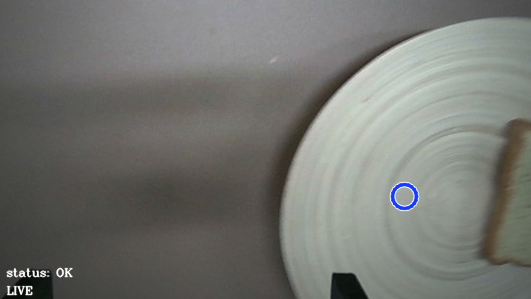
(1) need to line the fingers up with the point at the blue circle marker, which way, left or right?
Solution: Right
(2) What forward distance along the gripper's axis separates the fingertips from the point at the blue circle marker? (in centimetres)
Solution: 20.6 cm
